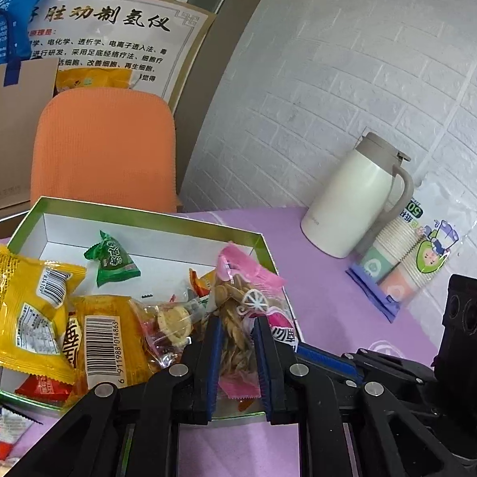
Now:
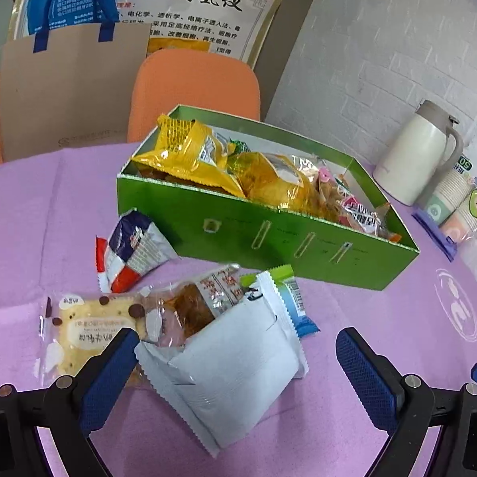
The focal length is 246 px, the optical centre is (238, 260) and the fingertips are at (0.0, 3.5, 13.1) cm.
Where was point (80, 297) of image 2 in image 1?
out of view
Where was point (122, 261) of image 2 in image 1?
out of view
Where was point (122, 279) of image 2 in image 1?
[0, 449]
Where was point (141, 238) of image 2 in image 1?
out of view
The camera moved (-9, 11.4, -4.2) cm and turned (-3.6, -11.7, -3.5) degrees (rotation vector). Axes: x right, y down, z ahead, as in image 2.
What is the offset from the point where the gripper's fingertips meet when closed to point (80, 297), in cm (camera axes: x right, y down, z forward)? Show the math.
Match in image 1: out of view, so can't triangulate
Estimated depth ≈ 13.7 cm
Right of the camera ≈ -10.4 cm
Down from the camera ≈ 2.4 cm
From the fingertips = (right, down, depth) − fingertips = (-10.4, 2.4, 13.7) − (0.0, 3.5, 13.1) = (-10.4, -1.1, 0.6) cm
Is that point where the fingertips would close? no
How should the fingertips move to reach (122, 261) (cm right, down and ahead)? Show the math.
Match in image 1: out of view, so can't triangulate
Estimated depth ≈ 15.3 cm
Right of the camera ≈ -7.8 cm
Down from the camera ≈ 0.0 cm
From the fingertips = (right, down, depth) − fingertips = (-7.8, 0.0, 15.3) − (0.0, 3.5, 13.1) = (-7.8, -3.5, 2.2) cm
Is that point where the fingertips would close? no
